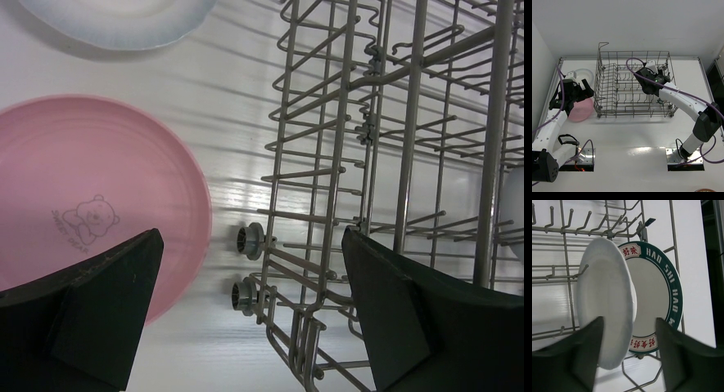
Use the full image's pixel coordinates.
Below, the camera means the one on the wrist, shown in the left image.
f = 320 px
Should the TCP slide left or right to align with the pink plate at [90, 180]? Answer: Left.
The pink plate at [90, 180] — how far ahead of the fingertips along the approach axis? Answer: Approx. 10.2 cm.
